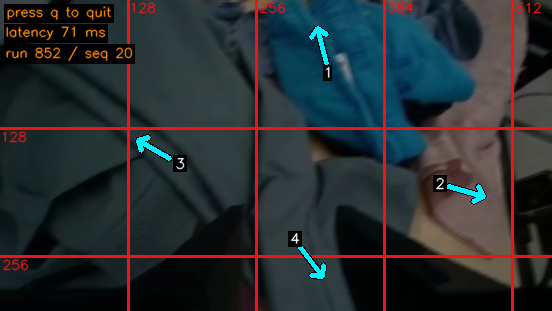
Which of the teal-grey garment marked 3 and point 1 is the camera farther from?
Point 1.
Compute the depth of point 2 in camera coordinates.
Approximately 368 mm.
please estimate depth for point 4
Approximately 258 mm.
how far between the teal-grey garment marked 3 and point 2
Approximately 364 mm.
